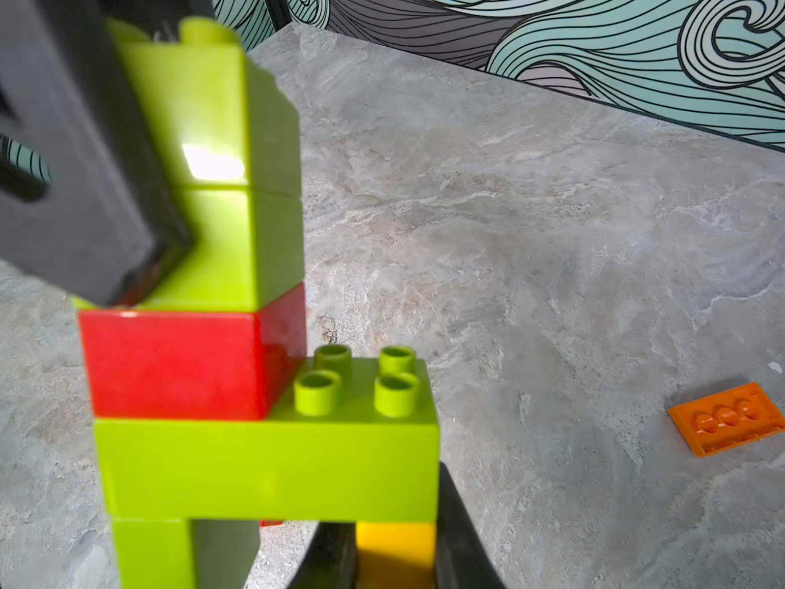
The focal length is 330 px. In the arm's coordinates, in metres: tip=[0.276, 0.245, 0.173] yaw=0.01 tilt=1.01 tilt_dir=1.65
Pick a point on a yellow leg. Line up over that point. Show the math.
Yellow leg: at (395, 542)
Going straight down, the gripper lands at: (390, 481)
Gap right in the image ~ 0.004 m
Gap up in the image ~ -0.011 m
Image right, in the arm's axes = (cos(yaw), sin(yaw)) = (cos(0.01), sin(0.01)) = (1.000, 0.010)
Image up, in the arm's axes = (-sin(yaw), cos(yaw)) = (-0.010, 1.000)
Move = gap right * image right + gap up * image up = 0.004 * (1.000, 0.010) + (-0.011) * (-0.010, 1.000) = (0.004, -0.011) m
Target = tip + move = (0.276, 0.245) + (0.004, -0.011) = (0.280, 0.234) m
Distance to move = sqrt(0.004**2 + (-0.011)**2) = 0.012 m
Already lined up (within 0.02 m)? 0.012 < 0.02, so yes
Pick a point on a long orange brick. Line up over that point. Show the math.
Long orange brick: at (729, 419)
Going straight down, the gripper lands at: (390, 481)
Gap right in the image ~ 0.228 m
Gap up in the image ~ 0.047 m
Image right, in the arm's axes = (cos(yaw), sin(yaw)) = (cos(0.01), sin(0.01)) = (1.000, 0.010)
Image up, in the arm's axes = (-sin(yaw), cos(yaw)) = (-0.010, 1.000)
Move = gap right * image right + gap up * image up = 0.228 * (1.000, 0.010) + 0.047 * (-0.010, 1.000) = (0.228, 0.049) m
Target = tip + move = (0.276, 0.245) + (0.228, 0.049) = (0.504, 0.294) m
Distance to move = sqrt(0.228**2 + 0.049**2) = 0.233 m
Already lined up (within 0.02 m)? 0.233 >= 0.02, so no
